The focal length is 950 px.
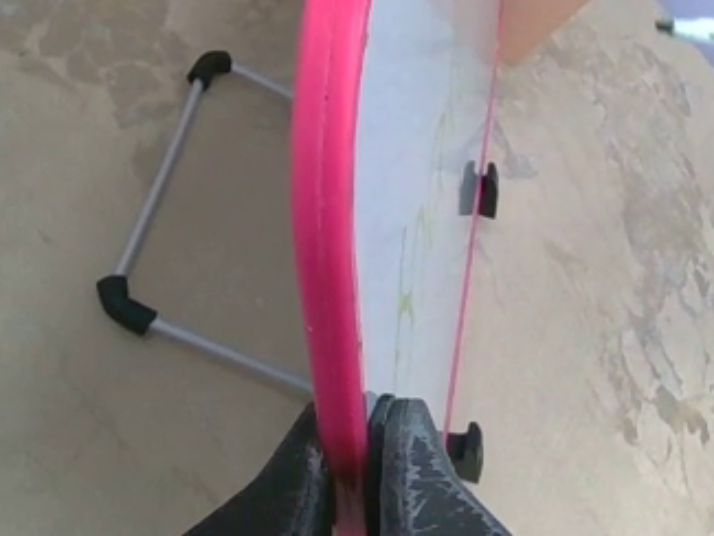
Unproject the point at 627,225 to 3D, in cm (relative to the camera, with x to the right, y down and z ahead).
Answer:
(17.9, -2.8, 61.2)

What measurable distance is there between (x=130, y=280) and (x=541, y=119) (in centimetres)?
33.2

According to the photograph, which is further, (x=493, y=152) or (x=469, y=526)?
(x=493, y=152)

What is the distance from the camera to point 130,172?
399mm

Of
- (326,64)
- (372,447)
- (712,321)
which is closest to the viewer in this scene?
(326,64)

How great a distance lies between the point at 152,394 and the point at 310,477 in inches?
10.08

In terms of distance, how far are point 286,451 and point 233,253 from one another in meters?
0.297

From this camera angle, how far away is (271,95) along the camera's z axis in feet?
1.541

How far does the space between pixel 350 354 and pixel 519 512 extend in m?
0.351

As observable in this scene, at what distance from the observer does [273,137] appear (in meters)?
0.459

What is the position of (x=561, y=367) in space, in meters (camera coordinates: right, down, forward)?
(0.111, 0.054, 0.503)

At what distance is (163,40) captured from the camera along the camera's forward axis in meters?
0.445

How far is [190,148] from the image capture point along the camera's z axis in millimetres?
424

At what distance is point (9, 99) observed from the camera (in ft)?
1.251

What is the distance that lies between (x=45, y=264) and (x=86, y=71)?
0.099 m

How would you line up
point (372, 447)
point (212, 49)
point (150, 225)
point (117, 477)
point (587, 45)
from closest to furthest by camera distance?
point (372, 447) < point (117, 477) < point (150, 225) < point (212, 49) < point (587, 45)

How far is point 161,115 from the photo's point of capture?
1.389 ft

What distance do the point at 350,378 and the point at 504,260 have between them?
0.415 m

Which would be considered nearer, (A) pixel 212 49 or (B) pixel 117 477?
(B) pixel 117 477

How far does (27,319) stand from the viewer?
0.342 meters

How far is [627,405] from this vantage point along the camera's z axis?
52.1 centimetres

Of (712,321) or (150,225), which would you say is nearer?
(150,225)

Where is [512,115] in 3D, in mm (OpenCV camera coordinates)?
(100, -97, 594)
